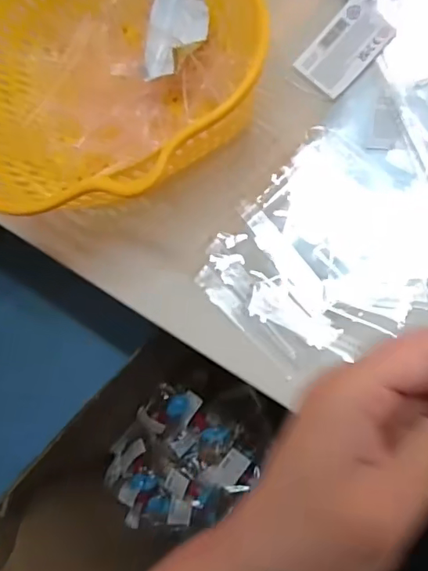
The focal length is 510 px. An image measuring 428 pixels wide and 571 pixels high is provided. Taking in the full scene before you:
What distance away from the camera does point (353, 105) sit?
0.33 m

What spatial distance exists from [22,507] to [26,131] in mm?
603

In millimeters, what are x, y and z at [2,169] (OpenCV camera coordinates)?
(-125, -70, 348)

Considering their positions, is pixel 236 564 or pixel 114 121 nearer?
pixel 236 564

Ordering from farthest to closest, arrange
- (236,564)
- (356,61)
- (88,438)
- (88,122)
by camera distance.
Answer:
(88,438)
(88,122)
(356,61)
(236,564)

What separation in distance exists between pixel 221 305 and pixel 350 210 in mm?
103

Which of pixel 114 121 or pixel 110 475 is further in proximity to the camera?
pixel 110 475

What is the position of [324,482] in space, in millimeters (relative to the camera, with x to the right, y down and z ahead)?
(39, 69, 173)

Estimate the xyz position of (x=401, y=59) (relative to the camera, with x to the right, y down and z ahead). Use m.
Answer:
(0.122, -0.144, 0.320)

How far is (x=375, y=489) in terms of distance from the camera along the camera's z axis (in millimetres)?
168

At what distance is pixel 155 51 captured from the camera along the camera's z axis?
1.154 feet

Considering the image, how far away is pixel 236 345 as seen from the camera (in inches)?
12.92

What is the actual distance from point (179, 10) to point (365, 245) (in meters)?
0.20

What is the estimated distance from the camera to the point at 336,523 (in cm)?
16.8

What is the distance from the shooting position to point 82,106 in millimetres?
372

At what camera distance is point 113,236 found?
37.0 centimetres

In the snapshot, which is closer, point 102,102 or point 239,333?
point 239,333

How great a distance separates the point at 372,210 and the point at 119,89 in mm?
186

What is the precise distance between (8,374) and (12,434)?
0.542 ft

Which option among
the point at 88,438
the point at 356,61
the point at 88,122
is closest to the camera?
the point at 356,61

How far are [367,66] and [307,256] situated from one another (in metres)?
0.13

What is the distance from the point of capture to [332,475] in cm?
17.2

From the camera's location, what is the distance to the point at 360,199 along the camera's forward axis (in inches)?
12.59
